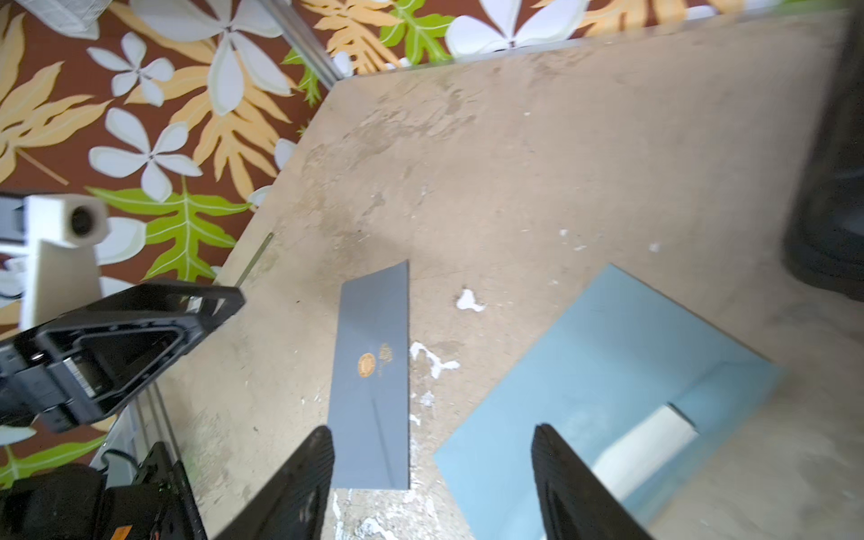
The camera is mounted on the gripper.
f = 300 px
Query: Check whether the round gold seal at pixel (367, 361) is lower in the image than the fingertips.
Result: no
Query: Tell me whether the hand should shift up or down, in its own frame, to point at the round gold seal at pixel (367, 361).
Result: down
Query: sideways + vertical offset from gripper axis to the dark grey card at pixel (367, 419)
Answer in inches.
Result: 2.7 to the left / 7.4 down
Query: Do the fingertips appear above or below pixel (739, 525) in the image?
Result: above
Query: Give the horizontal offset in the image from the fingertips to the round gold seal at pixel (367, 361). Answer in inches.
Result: 2.9 to the left
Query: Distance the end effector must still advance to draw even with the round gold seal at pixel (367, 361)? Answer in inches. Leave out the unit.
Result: 8.1
